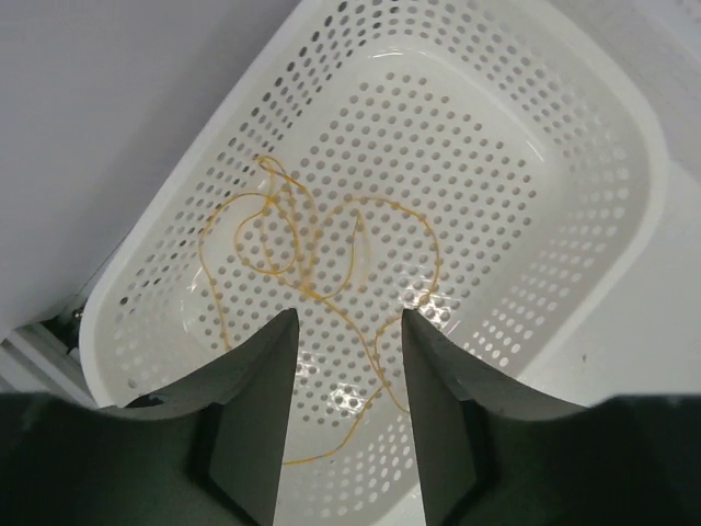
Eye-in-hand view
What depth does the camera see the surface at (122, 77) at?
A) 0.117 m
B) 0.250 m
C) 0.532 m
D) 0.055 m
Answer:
B
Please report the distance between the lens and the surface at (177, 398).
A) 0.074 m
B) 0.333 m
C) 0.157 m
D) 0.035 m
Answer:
A
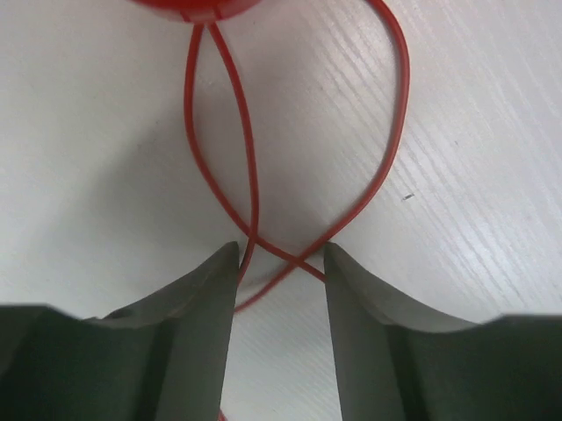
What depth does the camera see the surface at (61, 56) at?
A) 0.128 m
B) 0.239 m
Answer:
A
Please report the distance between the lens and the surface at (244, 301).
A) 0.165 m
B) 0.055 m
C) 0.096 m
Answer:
A
